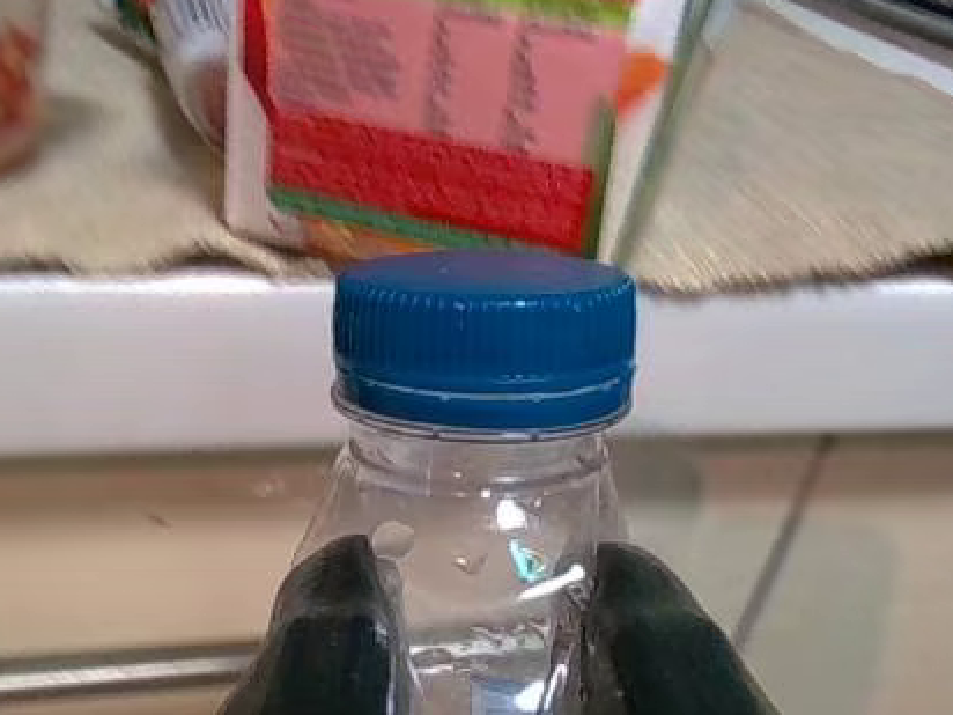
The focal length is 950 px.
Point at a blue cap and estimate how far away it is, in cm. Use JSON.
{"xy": [479, 341], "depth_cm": 8.2}
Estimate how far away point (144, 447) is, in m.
0.177
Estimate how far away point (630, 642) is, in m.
0.079
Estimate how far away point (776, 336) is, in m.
0.190
